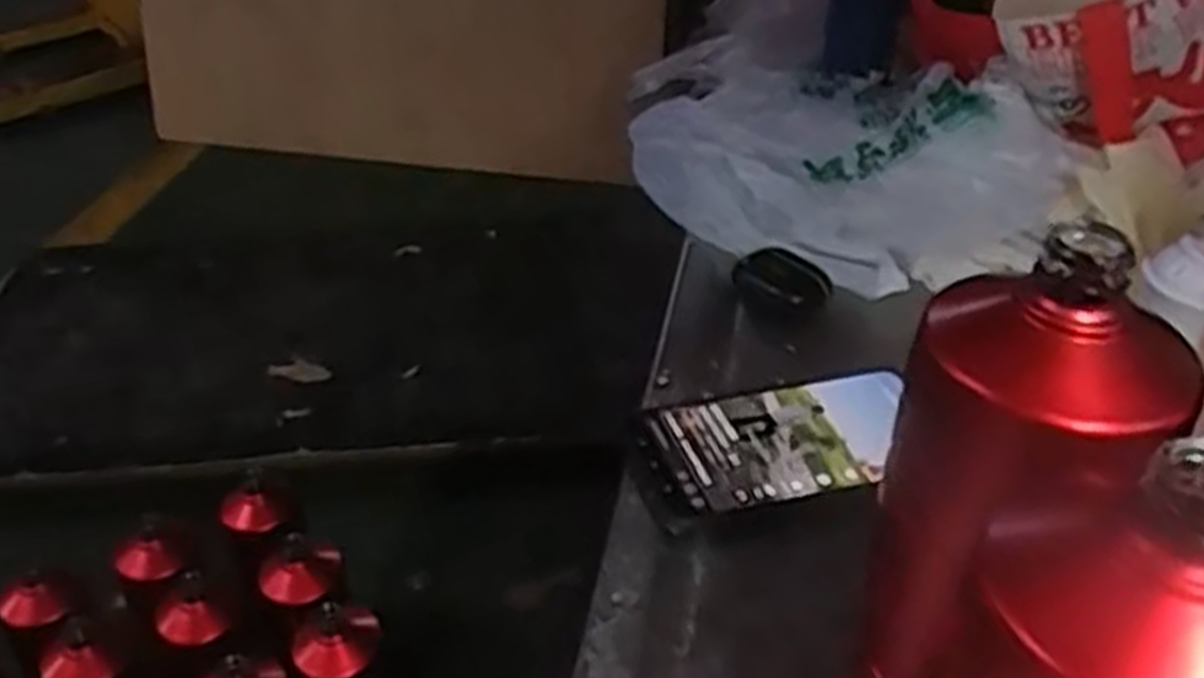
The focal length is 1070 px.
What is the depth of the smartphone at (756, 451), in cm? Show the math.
Opposite edges: (644, 453), (898, 408)
Actual span across the view ~ 13.3 cm
Span in the image = sqrt((898 - 644)**2 + (453 - 408)**2) = 258 px
Depth = focal length * actual span / span in the image = 1070 * 13.3 / 258 = 55.2 cm
